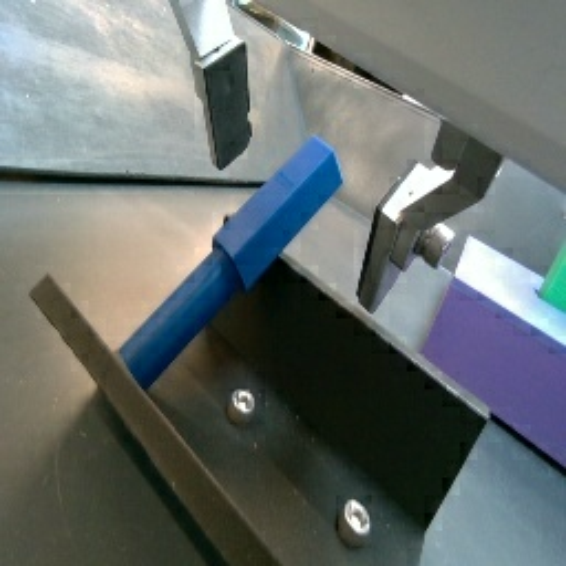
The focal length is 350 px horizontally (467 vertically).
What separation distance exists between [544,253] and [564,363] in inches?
12.38

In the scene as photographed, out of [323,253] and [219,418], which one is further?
[323,253]

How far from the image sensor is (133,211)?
0.824 feet

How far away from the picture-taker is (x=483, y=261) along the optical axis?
1.015 ft

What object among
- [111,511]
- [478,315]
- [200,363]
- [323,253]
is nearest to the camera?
[111,511]

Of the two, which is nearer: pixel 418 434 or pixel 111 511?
pixel 111 511

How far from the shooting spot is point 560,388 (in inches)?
7.90

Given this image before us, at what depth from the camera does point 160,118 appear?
323 mm

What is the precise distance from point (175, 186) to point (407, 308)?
0.767 ft

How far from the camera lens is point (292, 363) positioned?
147 millimetres

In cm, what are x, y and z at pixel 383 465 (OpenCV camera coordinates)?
(4.1, 5.2, 13.1)

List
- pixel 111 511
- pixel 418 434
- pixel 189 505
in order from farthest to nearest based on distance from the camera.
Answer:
pixel 418 434, pixel 111 511, pixel 189 505

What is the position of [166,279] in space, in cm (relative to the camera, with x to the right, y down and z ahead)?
(-6.4, -0.1, 20.2)

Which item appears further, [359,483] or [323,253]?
[323,253]

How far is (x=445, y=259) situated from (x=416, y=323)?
240 millimetres

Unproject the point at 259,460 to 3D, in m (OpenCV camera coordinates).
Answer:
(-0.006, 0.047, 0.122)

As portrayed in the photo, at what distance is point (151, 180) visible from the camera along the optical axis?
0.30 m

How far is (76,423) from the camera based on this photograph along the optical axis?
0.11 metres

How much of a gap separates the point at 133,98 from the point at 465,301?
0.961 ft

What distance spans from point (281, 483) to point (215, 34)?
0.13m

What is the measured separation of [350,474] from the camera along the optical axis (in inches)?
5.25

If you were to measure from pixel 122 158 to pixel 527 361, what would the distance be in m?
0.31

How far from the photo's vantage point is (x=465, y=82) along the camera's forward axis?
0.199 ft
